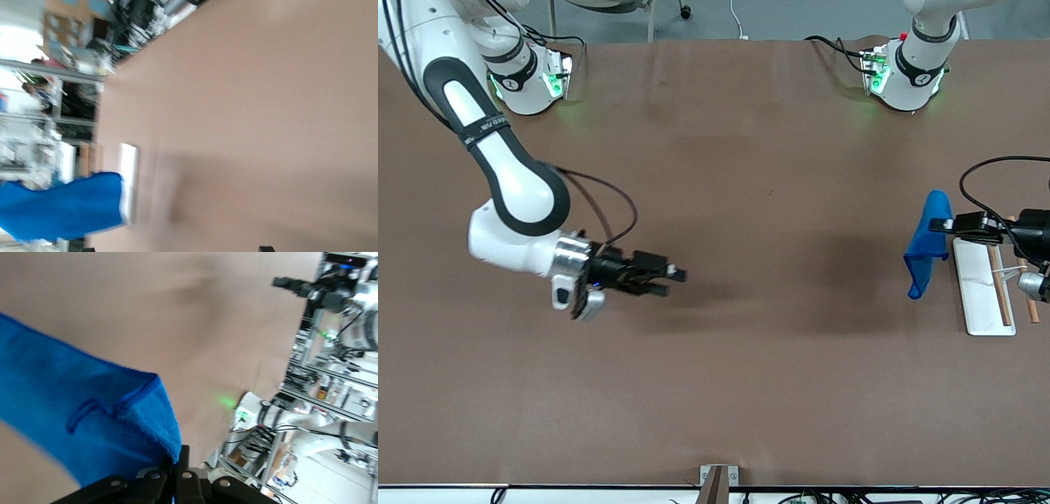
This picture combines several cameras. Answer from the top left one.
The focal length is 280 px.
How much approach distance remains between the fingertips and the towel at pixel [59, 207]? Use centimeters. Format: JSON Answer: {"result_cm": 33.0}
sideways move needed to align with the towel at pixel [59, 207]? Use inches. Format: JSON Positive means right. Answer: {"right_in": -9.3}
